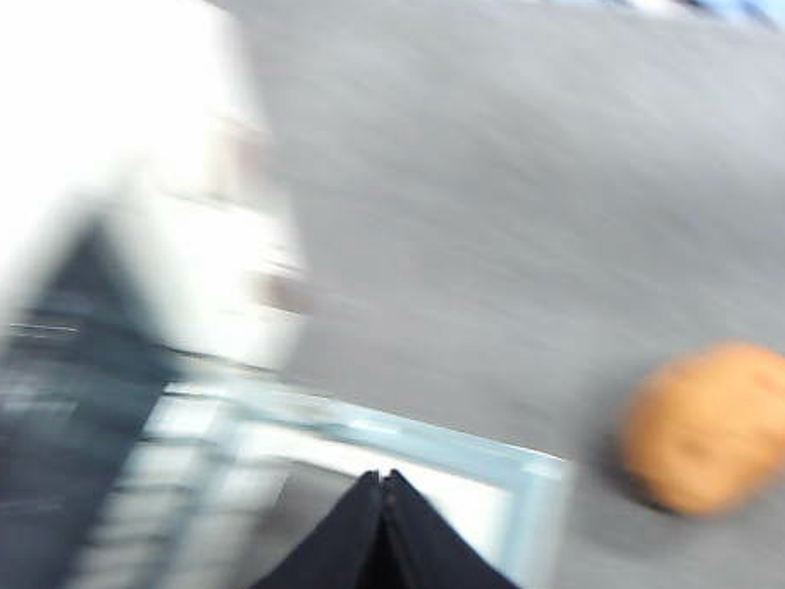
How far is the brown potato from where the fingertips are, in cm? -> 27.6 centimeters.
